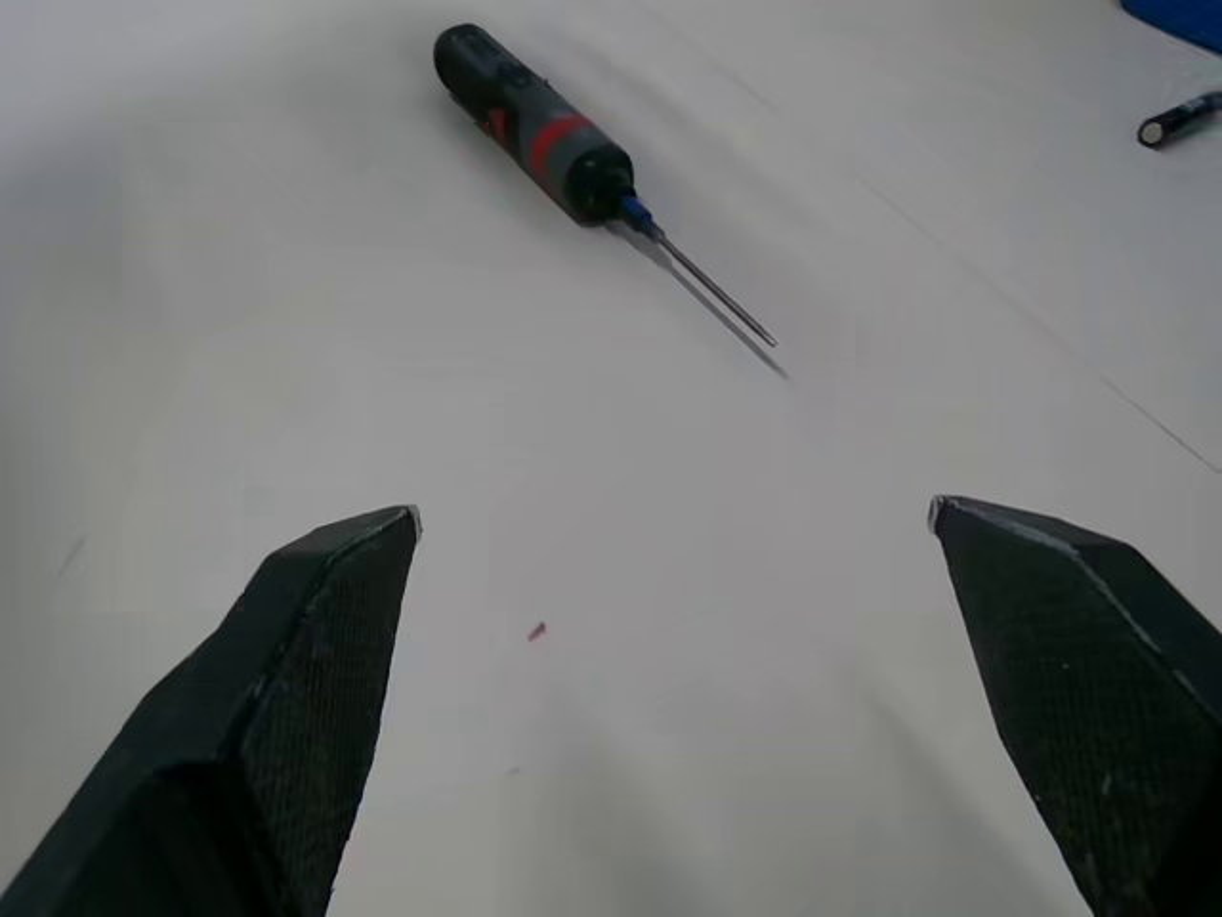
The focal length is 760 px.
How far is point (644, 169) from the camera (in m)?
0.35
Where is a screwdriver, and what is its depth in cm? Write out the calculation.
Position in the image: (583, 170)
Opposite edges: (579, 222), (631, 165)
Span in pixels = sqrt((631 - 579)^2 + (222 - 165)^2) = 77 px
Physical span: about 3.1 cm
Distance = focal length * physical span / span in pixels = 760 * 3.1 / 77 = 30.6 cm
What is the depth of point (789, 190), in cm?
33.9
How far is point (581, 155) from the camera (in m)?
0.31
